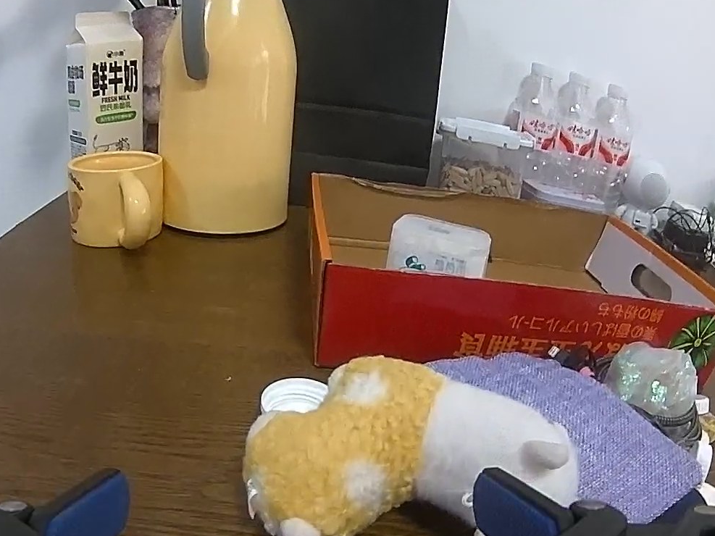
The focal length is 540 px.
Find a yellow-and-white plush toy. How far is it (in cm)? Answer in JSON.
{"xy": [396, 432], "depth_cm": 21.0}
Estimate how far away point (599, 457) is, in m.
0.222
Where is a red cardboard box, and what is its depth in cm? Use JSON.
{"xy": [605, 298], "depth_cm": 31.2}
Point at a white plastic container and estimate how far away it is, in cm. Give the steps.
Pixel: (424, 243)
Edge pixels: (390, 240), (488, 252)
Span in pixels = sqrt((488 - 390)^2 + (252 - 240)^2) = 99 px
Real span ≈ 6.3 cm
Depth = focal length * real span / span in pixels = 540 * 6.3 / 99 = 34.4 cm
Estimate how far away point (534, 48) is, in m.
0.642
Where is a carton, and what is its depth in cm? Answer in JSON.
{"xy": [106, 43], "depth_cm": 50.9}
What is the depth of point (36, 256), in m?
0.463
